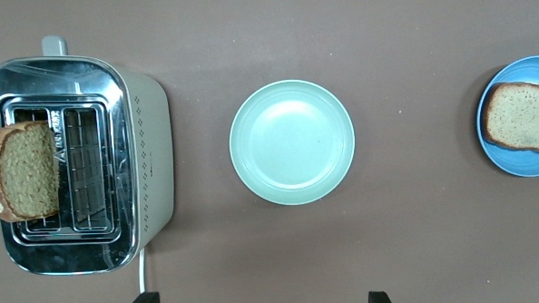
Q: Gripper's leading side when heading for the toaster, camera view: right or left?
A: Left
Q: As a diptych made by cutting this image in two, which panel shows the toaster, right or left?
A: Left
